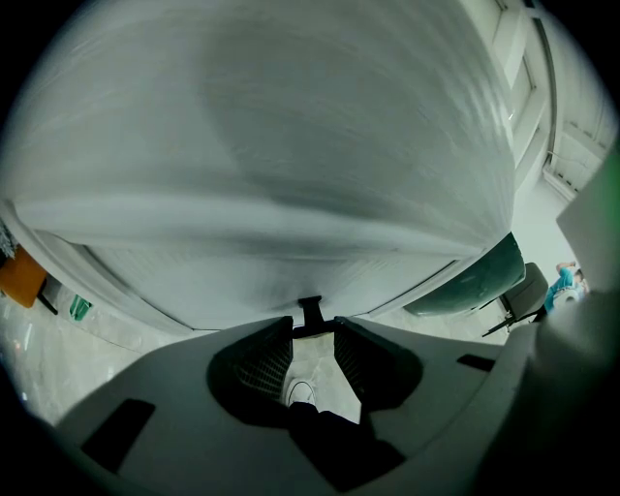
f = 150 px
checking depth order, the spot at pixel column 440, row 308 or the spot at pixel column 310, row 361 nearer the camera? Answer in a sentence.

The spot at pixel column 310, row 361 is nearer.

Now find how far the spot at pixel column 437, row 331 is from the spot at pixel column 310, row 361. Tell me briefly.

Somewhere around 99 cm.

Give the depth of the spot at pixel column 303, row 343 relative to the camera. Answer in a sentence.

It's roughly 49 cm from the lens.

